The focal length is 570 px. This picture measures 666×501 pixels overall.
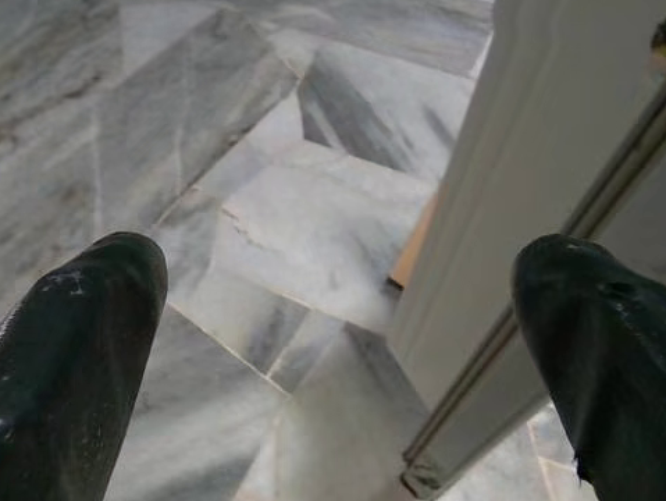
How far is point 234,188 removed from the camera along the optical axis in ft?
3.259

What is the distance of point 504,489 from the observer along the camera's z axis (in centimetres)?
73.8

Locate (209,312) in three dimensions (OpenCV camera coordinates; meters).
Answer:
(-0.190, 0.094, 0.856)

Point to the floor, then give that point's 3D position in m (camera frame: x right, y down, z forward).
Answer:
(207, 152), at (-0.235, -0.184, 1.038)

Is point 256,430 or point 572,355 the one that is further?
point 256,430

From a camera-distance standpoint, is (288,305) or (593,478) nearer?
(593,478)

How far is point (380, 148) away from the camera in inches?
41.80

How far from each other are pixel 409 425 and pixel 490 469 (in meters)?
0.116

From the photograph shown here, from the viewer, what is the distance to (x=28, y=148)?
1.027 m

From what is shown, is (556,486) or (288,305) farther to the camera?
(288,305)

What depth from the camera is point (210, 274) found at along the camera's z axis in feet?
2.929

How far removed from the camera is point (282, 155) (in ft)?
3.415

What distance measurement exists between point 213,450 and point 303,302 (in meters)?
0.250

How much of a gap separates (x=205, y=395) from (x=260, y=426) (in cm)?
9.0

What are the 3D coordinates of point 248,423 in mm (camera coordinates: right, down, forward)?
(-116, 235, 767)

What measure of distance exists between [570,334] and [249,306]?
2.628 ft

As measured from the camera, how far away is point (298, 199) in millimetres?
984

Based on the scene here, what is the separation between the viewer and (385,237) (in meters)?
0.946
